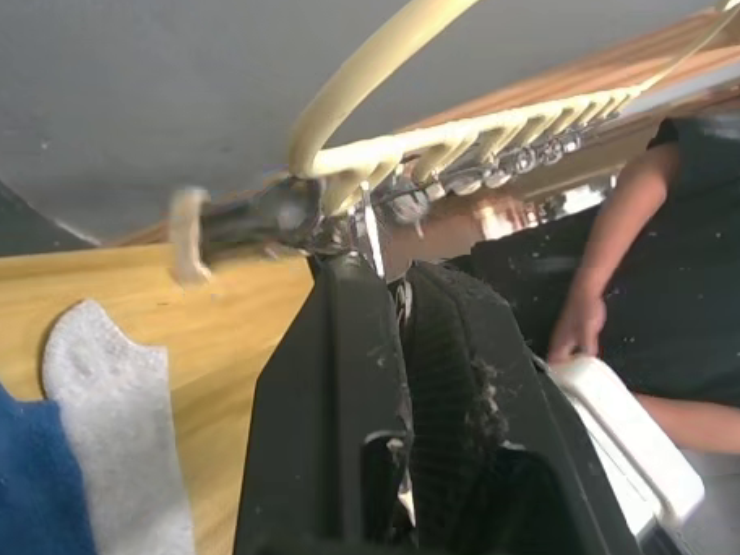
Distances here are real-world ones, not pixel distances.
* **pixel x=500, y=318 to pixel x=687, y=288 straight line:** 100.5 cm
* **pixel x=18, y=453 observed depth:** 27.8 cm
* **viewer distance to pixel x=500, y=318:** 8.0 cm
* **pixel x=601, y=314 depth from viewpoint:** 101.1 cm
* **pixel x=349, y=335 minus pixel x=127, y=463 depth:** -26.9 cm
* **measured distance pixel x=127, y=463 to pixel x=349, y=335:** 31.2 cm
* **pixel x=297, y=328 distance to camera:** 7.8 cm
